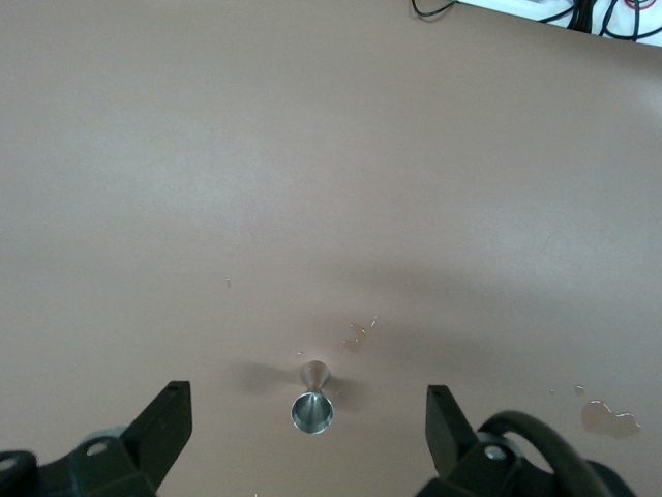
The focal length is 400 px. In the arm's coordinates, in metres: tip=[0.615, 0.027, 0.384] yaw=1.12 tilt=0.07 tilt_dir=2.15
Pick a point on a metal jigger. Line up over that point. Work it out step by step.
Metal jigger: pixel (311, 409)
Where the gripper would land: (317, 289)
Offset right in the picture ≈ -0.010 m
Offset up in the picture ≈ -0.129 m
Picture right, in the arm's axes = (cos(yaw), sin(yaw)) = (cos(1.12), sin(1.12)) = (0.436, 0.900)
Picture up, in the arm's axes = (-sin(yaw), cos(yaw)) = (-0.900, 0.436)
Move = offset right × picture right + offset up × picture up = -0.010 × (0.436, 0.900) + (-0.129) × (-0.900, 0.436) = (0.112, -0.065) m
Target = tip + move = (0.615, 0.027) + (0.112, -0.065) = (0.727, -0.038) m
Distance to move = √(0.112² + (-0.065)²) = 0.129 m
Lined up before the move (within 0.02 m)? 0.129 ≥ 0.02, so no
